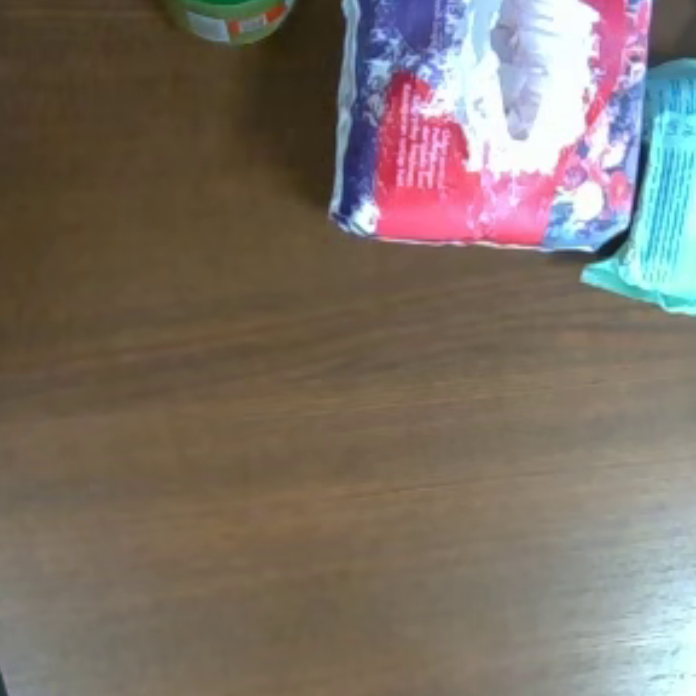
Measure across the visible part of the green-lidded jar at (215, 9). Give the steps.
Physical size ≈ 5.0 cm
Edge pixels: (167, 9), (291, 9)
Size in pixels = 291 − 167 = 124 px
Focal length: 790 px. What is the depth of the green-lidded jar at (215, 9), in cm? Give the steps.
Depth = focal length × physical size / size in pixels = 790 × 5.0 / 124 = 31.9 cm
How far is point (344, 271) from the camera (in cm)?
37.9
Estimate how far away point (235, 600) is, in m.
0.400
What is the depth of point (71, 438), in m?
0.376
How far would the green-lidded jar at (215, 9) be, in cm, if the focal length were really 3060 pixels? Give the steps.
Depth = focal length × physical size / size in pixels = 3060 × 5.0 / 124 = 123.4 cm
